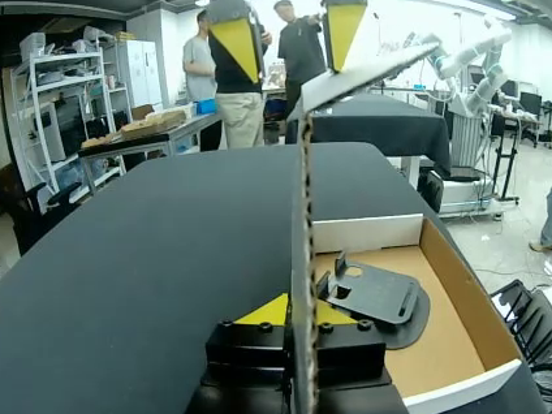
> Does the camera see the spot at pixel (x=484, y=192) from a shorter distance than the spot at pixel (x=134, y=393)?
no
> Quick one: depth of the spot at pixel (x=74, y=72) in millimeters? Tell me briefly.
2287 millimeters or so.
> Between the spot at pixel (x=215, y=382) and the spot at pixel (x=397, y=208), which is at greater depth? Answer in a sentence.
It would be the spot at pixel (x=397, y=208).
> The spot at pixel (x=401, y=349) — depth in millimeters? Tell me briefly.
Estimated at 179 millimeters.
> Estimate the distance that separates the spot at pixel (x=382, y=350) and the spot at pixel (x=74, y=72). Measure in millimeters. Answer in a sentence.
They're about 3660 millimeters apart.
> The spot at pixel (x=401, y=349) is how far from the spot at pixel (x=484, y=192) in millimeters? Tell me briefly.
1793 millimeters or so.
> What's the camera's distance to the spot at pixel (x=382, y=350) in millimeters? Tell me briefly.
About 71 millimeters from the camera.
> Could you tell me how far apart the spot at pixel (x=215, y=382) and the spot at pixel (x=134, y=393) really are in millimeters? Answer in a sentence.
That's roughly 167 millimeters.
